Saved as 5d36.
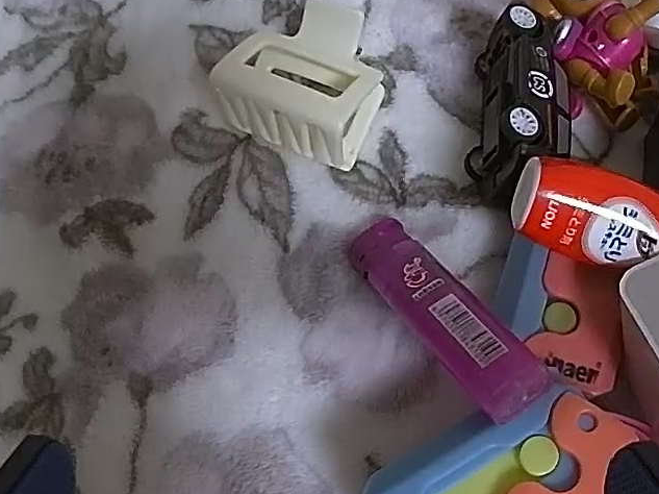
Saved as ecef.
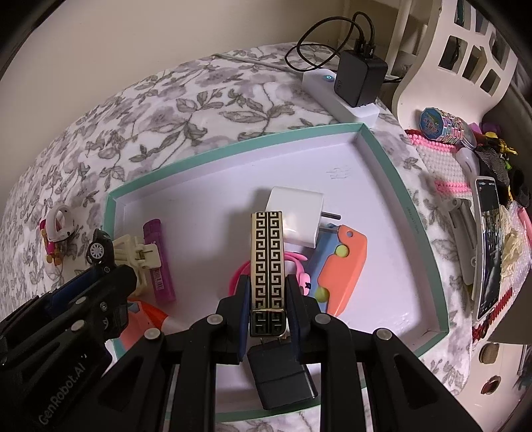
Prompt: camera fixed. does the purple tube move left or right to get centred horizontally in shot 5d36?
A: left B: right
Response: A: left

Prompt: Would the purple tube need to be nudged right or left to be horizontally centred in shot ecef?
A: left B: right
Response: B: right

